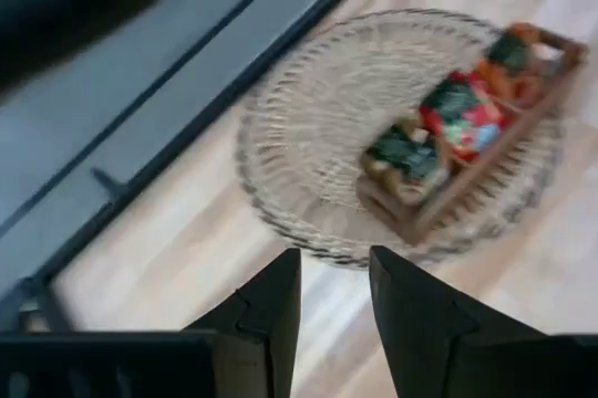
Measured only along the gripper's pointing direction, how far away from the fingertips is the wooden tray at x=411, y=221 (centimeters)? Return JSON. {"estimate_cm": 20.1}
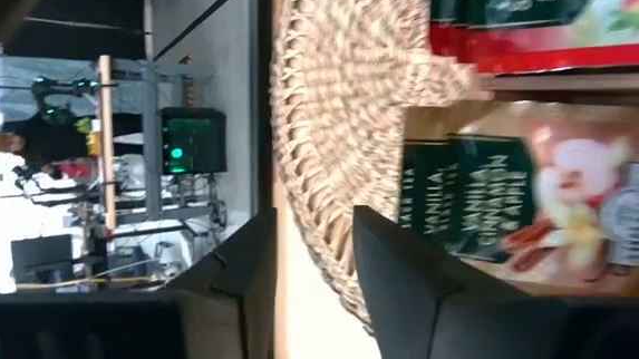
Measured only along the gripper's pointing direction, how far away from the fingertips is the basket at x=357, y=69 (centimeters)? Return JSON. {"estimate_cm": 16.2}
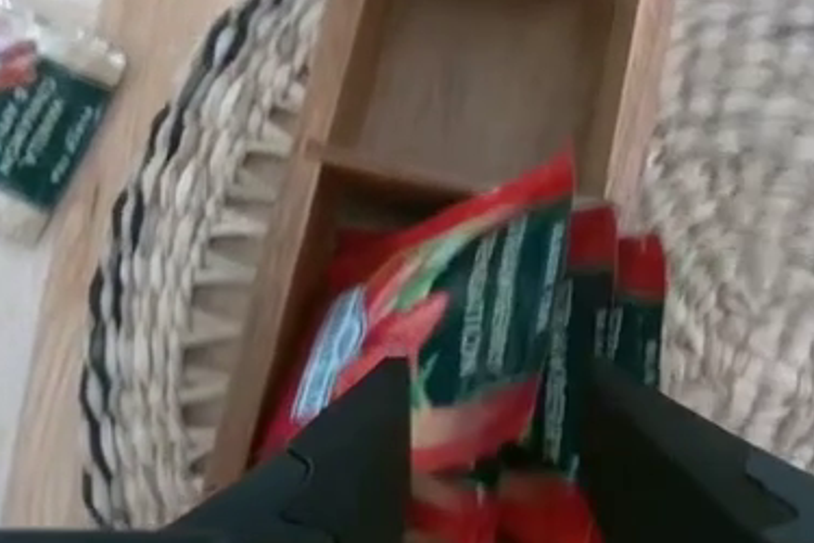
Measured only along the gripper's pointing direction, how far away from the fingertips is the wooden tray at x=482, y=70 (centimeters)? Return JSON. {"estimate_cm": 11.7}
